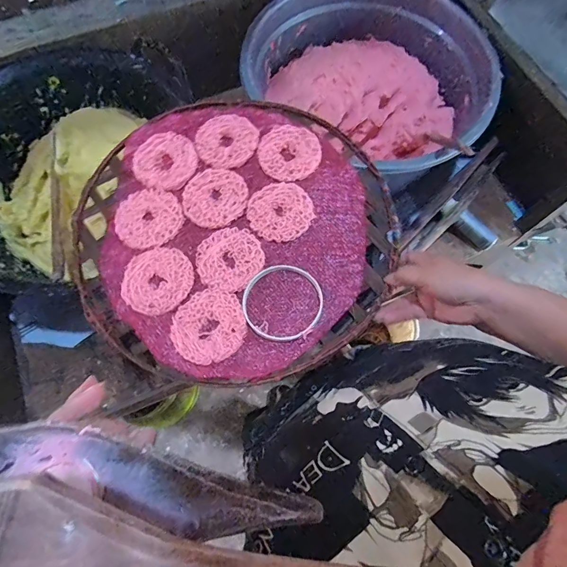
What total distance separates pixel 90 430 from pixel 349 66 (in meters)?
0.736

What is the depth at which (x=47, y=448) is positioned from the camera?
0.602 feet

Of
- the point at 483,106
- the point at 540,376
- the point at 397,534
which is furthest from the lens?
the point at 483,106

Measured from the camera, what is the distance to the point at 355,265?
433 millimetres

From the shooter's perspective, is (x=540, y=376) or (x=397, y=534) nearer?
(x=397, y=534)

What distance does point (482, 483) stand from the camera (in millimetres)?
208

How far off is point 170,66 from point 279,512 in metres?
0.622

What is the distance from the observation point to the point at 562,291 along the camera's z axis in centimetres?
144.3

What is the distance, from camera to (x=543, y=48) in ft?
2.515

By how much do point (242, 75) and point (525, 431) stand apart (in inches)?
24.29

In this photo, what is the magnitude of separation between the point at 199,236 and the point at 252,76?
1.125 feet

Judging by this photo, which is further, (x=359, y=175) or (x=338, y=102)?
(x=338, y=102)

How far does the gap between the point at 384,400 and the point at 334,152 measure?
33.0cm

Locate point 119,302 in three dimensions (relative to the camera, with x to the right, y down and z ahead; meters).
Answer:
(-0.186, 0.022, 0.419)

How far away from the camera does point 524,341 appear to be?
354 mm

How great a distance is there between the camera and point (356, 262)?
43.5 centimetres

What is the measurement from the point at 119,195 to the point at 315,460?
381 mm

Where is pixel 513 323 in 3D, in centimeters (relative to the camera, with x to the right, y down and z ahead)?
(22.0, 3.8, 35.2)

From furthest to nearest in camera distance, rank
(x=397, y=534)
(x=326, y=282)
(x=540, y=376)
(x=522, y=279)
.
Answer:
1. (x=522, y=279)
2. (x=326, y=282)
3. (x=540, y=376)
4. (x=397, y=534)

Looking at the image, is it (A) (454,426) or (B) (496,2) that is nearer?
(A) (454,426)

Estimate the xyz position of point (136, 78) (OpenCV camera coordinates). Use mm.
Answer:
(-251, -351, 630)

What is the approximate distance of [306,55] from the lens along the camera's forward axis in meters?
0.721

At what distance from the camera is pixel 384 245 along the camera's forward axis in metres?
0.447
